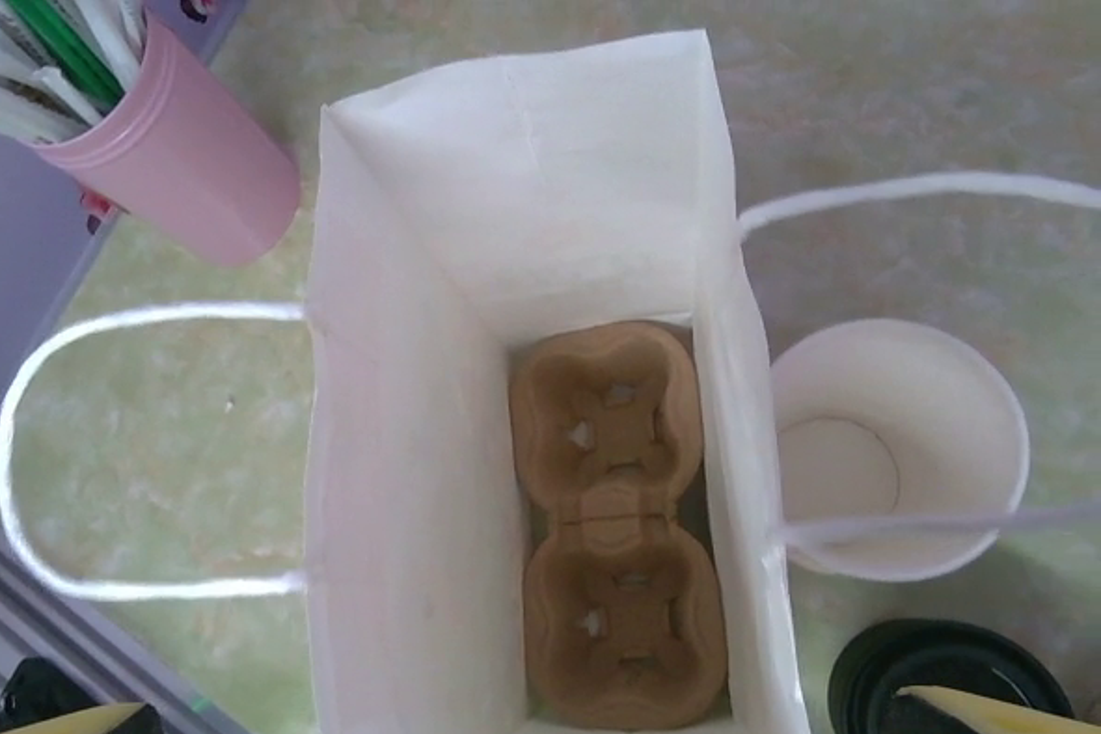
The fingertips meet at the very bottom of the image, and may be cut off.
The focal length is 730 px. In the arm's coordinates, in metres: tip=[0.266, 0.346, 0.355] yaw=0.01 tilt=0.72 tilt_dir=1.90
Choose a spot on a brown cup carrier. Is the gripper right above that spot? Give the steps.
Brown cup carrier: pixel (617, 530)
Spot straight below the gripper: (681, 646)
Error right in the image ≈ -0.027 m
Error up in the image ≈ 0.060 m
Image right, in the arm's axes = (cos(yaw), sin(yaw)) = (cos(0.01), sin(0.01)) = (1.000, 0.010)
Image up, in the arm's axes = (-sin(yaw), cos(yaw)) = (-0.010, 1.000)
Move = error right · image right + error up · image up = -0.027 · (1.000, 0.010) + 0.060 · (-0.010, 1.000) = (-0.028, 0.060) m
New position = tip + move = (0.266, 0.346) + (-0.028, 0.060) = (0.238, 0.406) m
Length of the move = √((-0.028)² + 0.060²) = 0.066 m
Lined up (within 0.02 m)? 0.066 ≥ 0.02, so no
